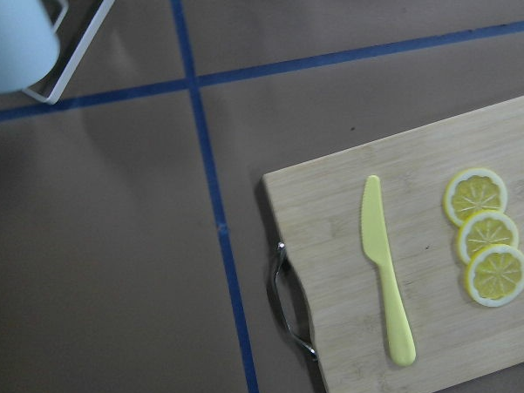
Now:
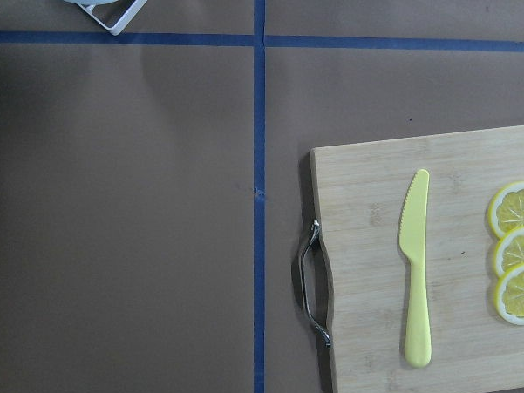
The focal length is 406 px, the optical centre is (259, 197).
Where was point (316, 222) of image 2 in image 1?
[280, 244]
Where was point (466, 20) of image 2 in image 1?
[387, 24]
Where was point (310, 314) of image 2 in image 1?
[293, 332]
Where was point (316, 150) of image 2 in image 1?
[267, 176]
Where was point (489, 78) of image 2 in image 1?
[420, 75]
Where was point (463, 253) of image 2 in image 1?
[427, 247]
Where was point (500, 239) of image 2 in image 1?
[460, 227]
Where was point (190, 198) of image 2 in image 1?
[155, 245]
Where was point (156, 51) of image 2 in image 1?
[96, 112]
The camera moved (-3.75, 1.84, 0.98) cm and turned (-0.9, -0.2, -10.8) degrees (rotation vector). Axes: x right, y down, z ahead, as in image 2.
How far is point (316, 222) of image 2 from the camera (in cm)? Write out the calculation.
In image 1: (280, 244)
Lens distortion: small
Without the rotation = (280, 244) rotated by (0.9, 0.2, 10.8) degrees = (273, 241)
Disparity in x = 273 - 316 = -43 px
Pixels from centre = 273 - 259 = 14 px
Depth = (focal length * move right - pixels from centre * move ahead) / disparity = (406 * (-3.75) - 14 * 0.98) / (-43) = (-1522.5 - 13.72) / (-43) = -1536.22 / (-43) = 35.7 cm
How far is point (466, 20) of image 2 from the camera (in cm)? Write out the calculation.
In image 1: (387, 24)
Lens distortion: small
Without the rotation = (387, 24) rotated by (0.9, 0.2, 10.8) degrees = (420, 44)
Disparity in x = 420 - 466 = -46 px
Pixels from centre = 420 - 259 = 161 px
Depth = (focal length * move right - pixels from centre * move ahead) / disparity = (406 * (-3.75) - 161 * 0.98) / (-46) = (-1522.5 - 157.78) / (-46) = -1680.28 / (-46) = 36.5 cm
